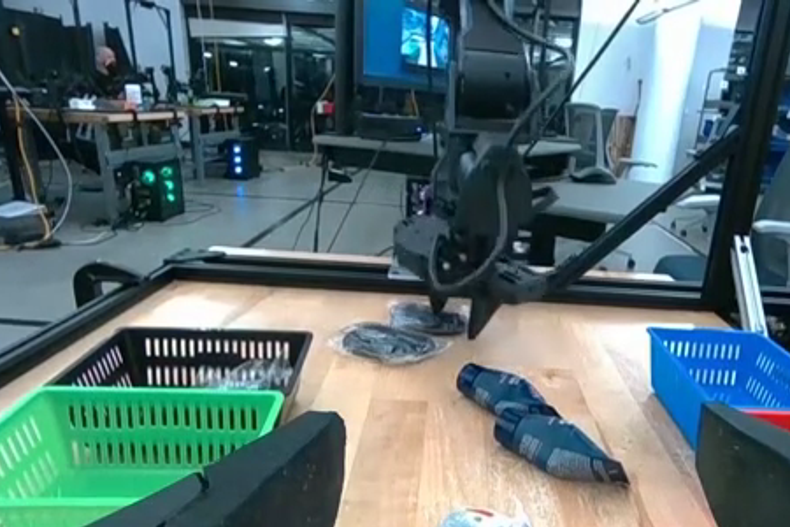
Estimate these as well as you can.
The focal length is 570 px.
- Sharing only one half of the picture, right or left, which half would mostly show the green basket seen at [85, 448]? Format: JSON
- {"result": "left"}
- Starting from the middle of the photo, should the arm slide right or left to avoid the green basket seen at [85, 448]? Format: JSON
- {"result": "right"}
